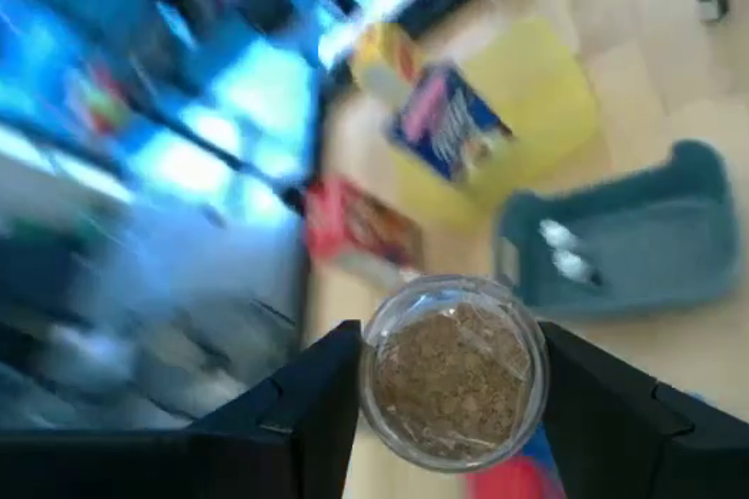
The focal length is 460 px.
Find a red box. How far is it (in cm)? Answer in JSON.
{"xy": [364, 237], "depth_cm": 41.8}
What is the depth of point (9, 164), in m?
2.672
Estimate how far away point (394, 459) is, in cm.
41.9
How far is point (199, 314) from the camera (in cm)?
170.4
